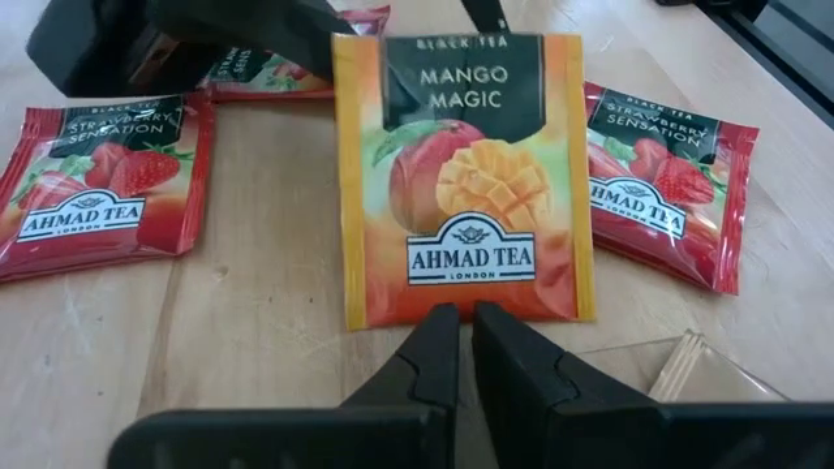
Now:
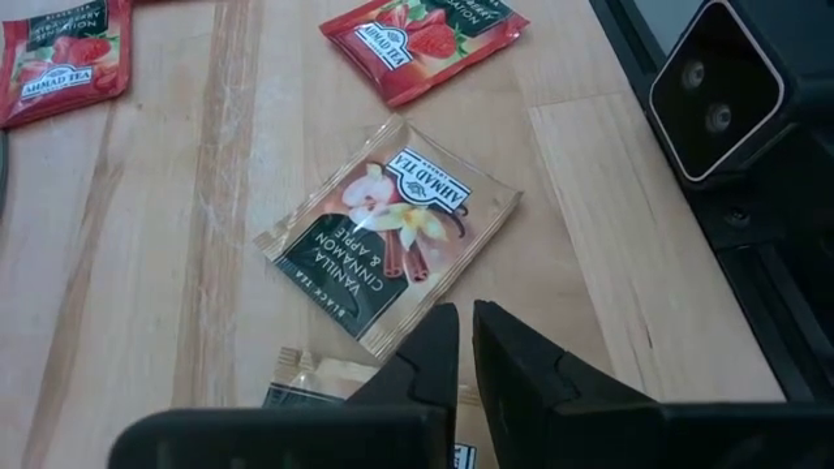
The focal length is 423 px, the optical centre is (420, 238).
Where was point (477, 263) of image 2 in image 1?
out of view
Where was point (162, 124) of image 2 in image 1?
[265, 311]
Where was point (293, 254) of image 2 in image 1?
out of view
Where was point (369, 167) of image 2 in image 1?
hidden
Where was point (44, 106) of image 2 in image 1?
[56, 256]
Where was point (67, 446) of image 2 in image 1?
out of view
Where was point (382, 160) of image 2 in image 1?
hidden
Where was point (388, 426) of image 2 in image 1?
on the gripper
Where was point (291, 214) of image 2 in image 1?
out of view
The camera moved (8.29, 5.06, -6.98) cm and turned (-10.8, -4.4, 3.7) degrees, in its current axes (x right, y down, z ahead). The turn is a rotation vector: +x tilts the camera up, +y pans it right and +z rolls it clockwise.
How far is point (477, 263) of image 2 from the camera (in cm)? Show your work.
Match in image 1: out of view, so can't triangulate
Estimated depth: about 14.2 cm
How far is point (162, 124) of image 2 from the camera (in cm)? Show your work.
Match in image 1: (265, 311)
Lens distortion: small
With the camera's turn undone = (265, 311) rotated by (10.8, 4.4, -3.7) degrees = (305, 238)
Parallax in x = 305 - 162 = 143 px
Pixels from centre = 305 - 420 = -115 px
Depth = (focal length * move right - pixels from centre * move ahead) / parallax = (423 * 8.29 - (-115) * (-6.98)) / 143 = (3506.67 - 802.7) / 143 = 2703.97 / 143 = 18.9 cm
